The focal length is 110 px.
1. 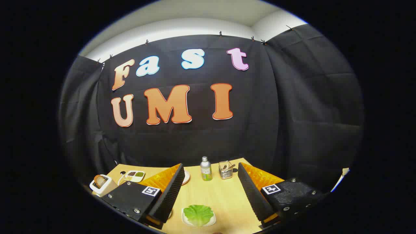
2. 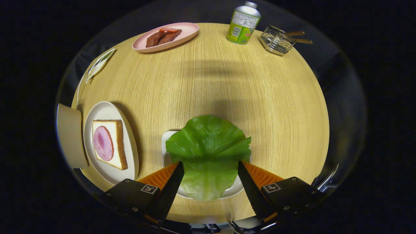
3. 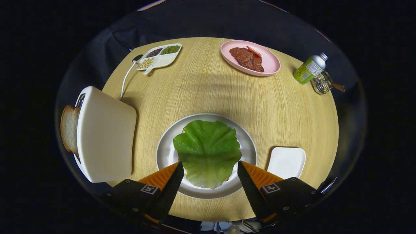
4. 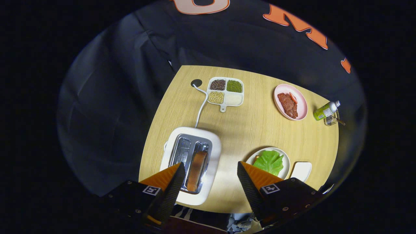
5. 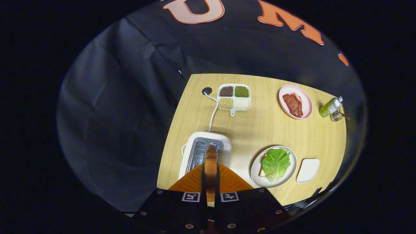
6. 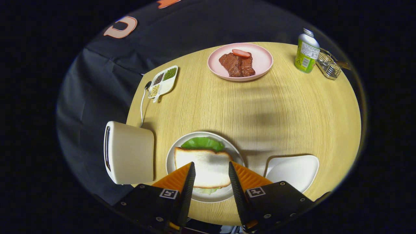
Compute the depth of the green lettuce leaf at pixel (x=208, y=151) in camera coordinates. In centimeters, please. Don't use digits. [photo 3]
Nineteen centimetres
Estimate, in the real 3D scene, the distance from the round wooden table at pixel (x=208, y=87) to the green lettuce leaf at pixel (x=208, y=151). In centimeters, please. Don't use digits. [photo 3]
Seventeen centimetres
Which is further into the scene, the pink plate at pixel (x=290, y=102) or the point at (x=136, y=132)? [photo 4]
The point at (x=136, y=132)
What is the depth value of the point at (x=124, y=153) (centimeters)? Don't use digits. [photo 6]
Twenty-one centimetres
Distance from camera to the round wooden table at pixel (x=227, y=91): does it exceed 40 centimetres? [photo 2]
Nope
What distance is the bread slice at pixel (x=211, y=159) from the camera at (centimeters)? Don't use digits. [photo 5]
Thirteen centimetres
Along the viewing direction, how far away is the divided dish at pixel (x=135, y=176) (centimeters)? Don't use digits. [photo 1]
Fifty-two centimetres
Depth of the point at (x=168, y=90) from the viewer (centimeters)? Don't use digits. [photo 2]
Eighteen centimetres
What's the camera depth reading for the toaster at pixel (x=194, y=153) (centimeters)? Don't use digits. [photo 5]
Twenty-seven centimetres
